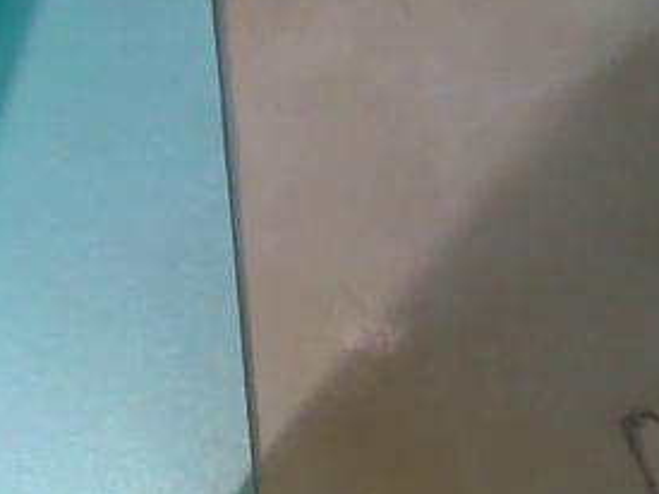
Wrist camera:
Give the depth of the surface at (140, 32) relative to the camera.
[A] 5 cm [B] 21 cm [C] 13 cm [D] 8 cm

[D] 8 cm

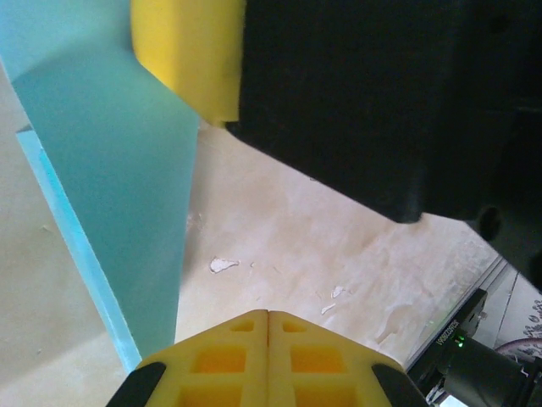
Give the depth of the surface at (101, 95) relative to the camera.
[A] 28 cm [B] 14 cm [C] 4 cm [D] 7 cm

[D] 7 cm

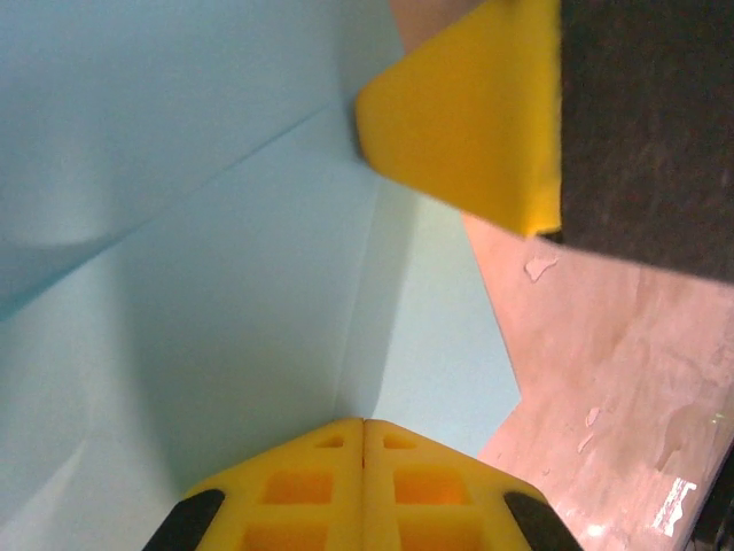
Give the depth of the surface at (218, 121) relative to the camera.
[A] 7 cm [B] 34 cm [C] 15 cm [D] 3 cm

[A] 7 cm

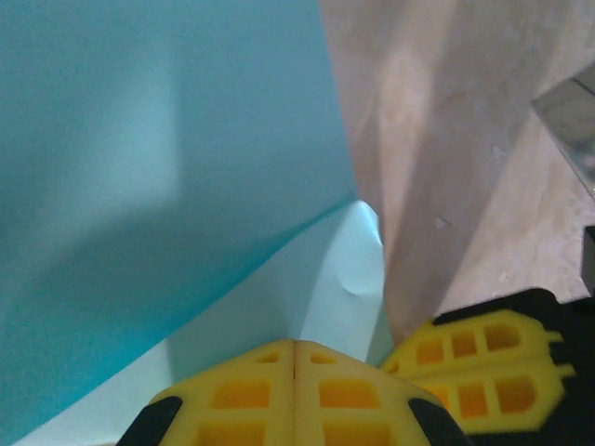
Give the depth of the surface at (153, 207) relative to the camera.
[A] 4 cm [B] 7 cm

[B] 7 cm

